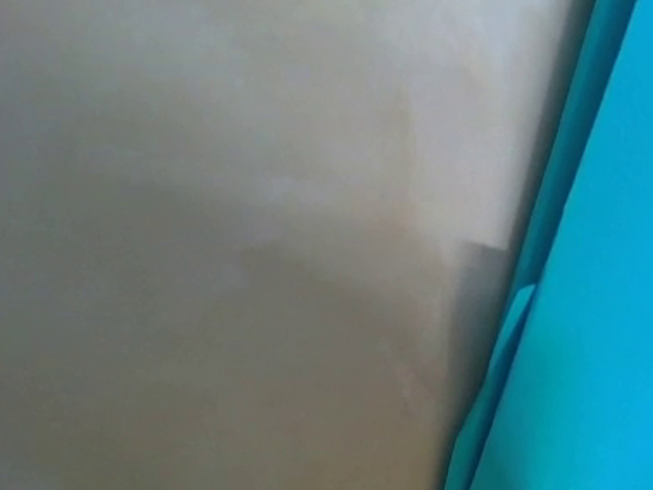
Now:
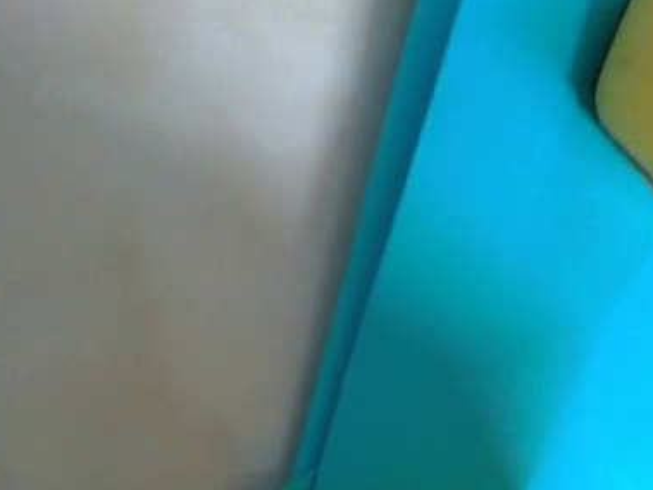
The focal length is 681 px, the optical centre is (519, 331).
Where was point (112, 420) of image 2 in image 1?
[371, 242]
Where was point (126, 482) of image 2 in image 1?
[374, 298]
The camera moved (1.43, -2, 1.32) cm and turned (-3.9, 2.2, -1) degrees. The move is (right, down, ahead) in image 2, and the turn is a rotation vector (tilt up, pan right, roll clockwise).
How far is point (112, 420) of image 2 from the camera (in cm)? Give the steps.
Same point in image 1: (371, 242)
Lens distortion: small
Corrected for the turn = (371, 242) rotated by (3.9, -2.2, 1) degrees = (344, 190)
Shift in x = 344 - 112 = 232 px
Pixels from centre = 344 - 519 = -175 px
Depth = (focal length * move right - pixels from centre * move ahead) / shift = (681 * 1.43 - (-175) * 1.32) / 232 = (973.83 - (-231)) / 232 = 1204.83 / 232 = 5.2 cm
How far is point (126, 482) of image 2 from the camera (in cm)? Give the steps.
Same point in image 1: (374, 298)
Lens distortion: small
Corrected for the turn = (374, 298) rotated by (3.9, -2.2, 1) degrees = (347, 248)
Shift in y = 248 - 482 = -234 px
Pixels from centre = 248 - 331 = -83 px
Depth = (focal length * move down - pixels from centre * move ahead) / shift = (681 * (-2) - (-83) * 1.32) / (-234) = (-1362 - (-109.56)) / (-234) = -1252.44 / (-234) = 5.4 cm
